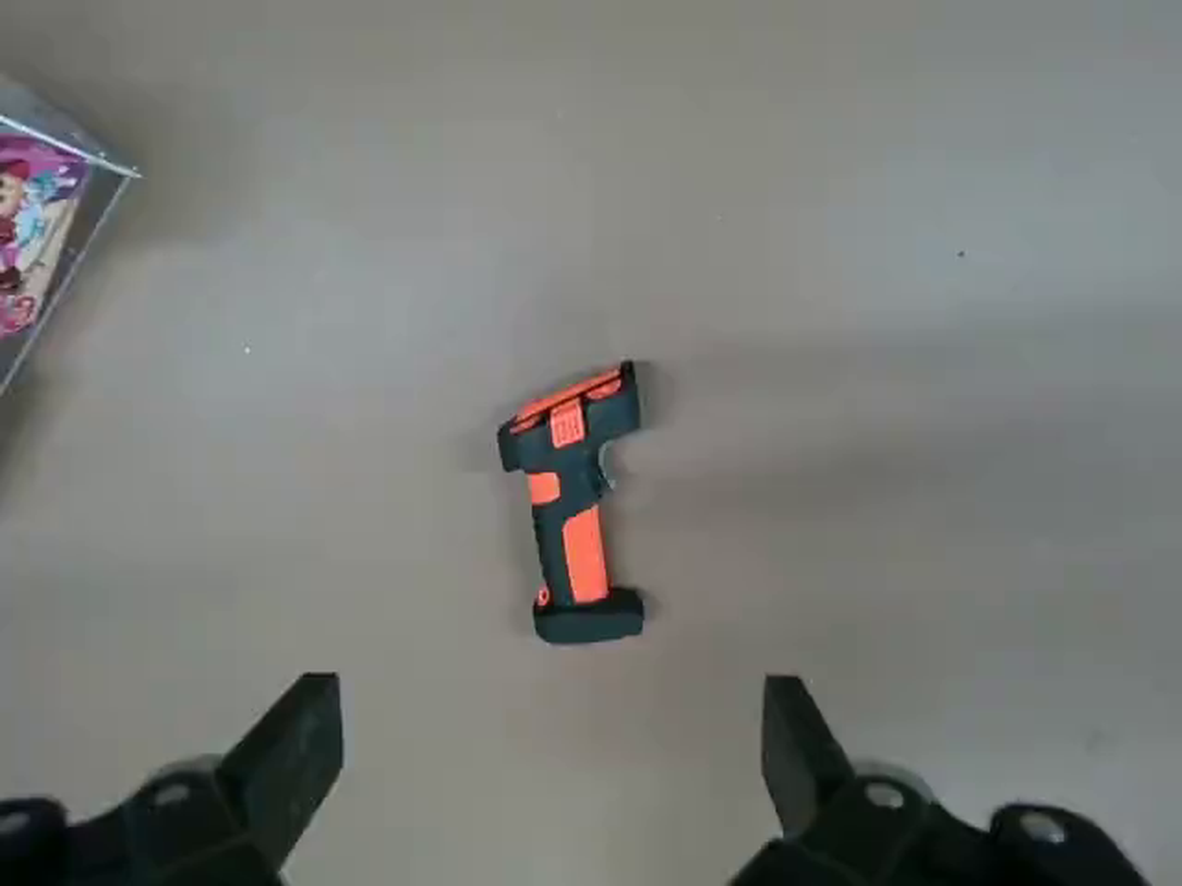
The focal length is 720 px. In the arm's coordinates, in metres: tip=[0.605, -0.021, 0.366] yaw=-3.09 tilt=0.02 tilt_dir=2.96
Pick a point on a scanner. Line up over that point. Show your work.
Scanner: at (571, 502)
Spot straight below the gripper: (581, 463)
Offset right in the picture ≈ -0.007 m
Offset up in the picture ≈ -0.028 m
Picture right, in the arm's axes = (cos(yaw), sin(yaw)) = (cos(-3.09), sin(-3.09)) = (-0.999, -0.052)
Picture up, in the arm's axes = (-sin(yaw), cos(yaw)) = (0.052, -0.999)
Move = offset right × picture right + offset up × picture up = -0.007 × (-0.999, -0.052) + (-0.028) × (0.052, -0.999) = (0.006, 0.028) m
New position = tip + move = (0.605, -0.021) + (0.006, 0.028) = (0.611, 0.007) m
Distance to move = √(0.006² + 0.028²) = 0.029 m
Already lined up (within 0.02 m)? 0.029 ≥ 0.02, so no
